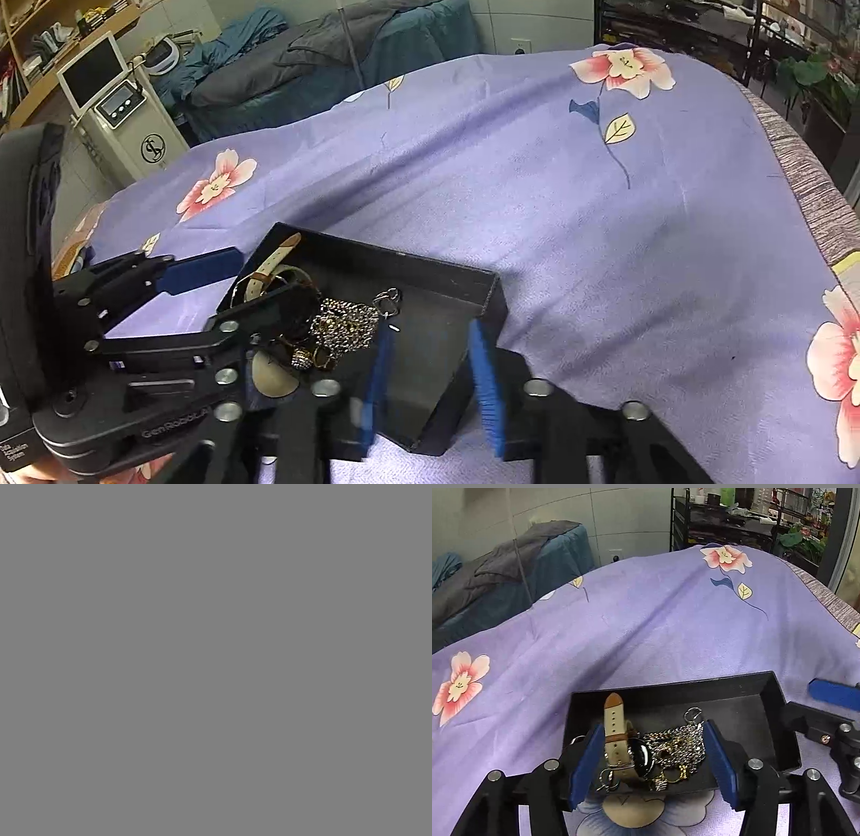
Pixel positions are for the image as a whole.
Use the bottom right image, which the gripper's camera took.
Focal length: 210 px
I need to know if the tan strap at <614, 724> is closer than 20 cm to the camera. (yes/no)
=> Yes
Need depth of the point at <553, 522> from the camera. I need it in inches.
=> It's roughly 33.5 in from the lens.
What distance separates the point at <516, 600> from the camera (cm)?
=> The depth is 68.9 cm.
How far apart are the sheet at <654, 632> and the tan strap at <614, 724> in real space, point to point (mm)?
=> approx 160 mm
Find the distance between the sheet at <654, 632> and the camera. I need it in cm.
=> It's 28.2 cm away.
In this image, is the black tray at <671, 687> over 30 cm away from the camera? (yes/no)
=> No
